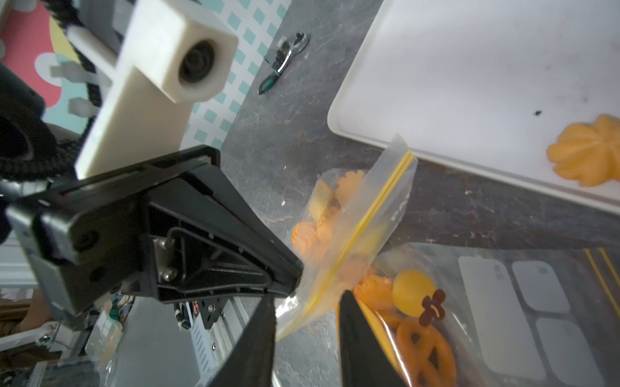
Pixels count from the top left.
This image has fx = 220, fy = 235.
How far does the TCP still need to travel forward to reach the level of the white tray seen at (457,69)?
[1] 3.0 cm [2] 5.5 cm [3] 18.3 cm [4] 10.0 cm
[3]
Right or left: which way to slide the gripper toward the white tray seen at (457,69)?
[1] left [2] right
[2]
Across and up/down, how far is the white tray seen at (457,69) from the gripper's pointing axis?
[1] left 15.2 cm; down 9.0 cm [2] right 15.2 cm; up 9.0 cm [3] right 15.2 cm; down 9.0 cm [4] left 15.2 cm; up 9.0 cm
[2]
